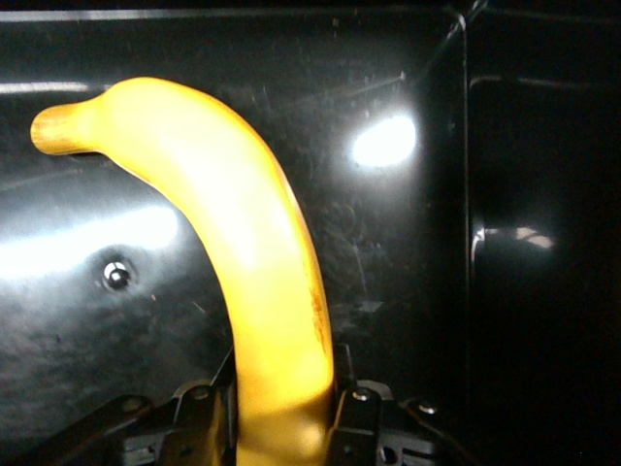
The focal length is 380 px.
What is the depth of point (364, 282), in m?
0.161
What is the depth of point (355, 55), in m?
0.157
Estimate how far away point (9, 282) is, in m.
0.158
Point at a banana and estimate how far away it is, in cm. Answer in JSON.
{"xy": [167, 131], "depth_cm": 11.5}
